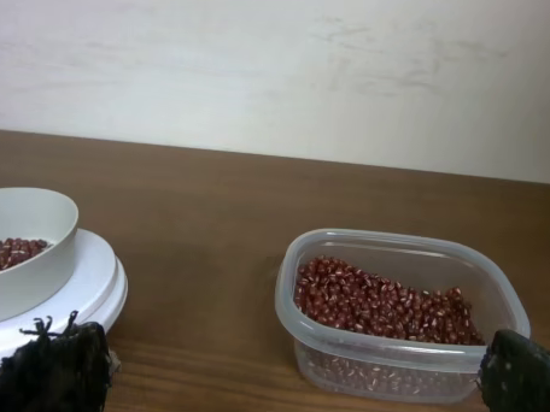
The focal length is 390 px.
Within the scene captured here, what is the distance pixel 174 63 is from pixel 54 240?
350 mm

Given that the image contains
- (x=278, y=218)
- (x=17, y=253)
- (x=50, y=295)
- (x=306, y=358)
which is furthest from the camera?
(x=278, y=218)

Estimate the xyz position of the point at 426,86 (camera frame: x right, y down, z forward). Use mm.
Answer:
(219, -173, 547)

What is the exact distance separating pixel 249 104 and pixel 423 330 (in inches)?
17.03

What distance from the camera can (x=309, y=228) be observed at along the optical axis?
45.3cm

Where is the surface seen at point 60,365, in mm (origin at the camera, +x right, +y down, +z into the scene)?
(-42, 31, 80)

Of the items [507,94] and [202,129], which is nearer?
[507,94]

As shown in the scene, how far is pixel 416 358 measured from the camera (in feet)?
0.708

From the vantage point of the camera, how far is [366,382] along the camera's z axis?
9.89 inches

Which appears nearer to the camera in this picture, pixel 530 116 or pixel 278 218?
pixel 278 218

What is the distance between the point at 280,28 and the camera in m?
0.540

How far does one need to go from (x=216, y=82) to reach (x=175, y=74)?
0.062 metres

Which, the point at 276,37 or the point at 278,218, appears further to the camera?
the point at 276,37

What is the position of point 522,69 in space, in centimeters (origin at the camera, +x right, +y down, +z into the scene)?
(34.5, -19.1, 51.6)

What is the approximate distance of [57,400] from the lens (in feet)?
0.262

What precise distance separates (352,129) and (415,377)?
0.420 meters

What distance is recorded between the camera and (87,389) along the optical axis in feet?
0.292

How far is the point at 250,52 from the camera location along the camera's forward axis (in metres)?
0.562

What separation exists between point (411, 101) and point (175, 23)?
1.170 feet

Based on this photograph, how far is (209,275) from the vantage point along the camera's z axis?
379 millimetres

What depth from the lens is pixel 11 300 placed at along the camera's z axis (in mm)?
258

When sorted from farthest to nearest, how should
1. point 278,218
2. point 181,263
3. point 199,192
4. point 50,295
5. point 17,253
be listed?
point 199,192
point 278,218
point 181,263
point 17,253
point 50,295

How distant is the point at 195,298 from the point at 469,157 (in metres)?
0.469
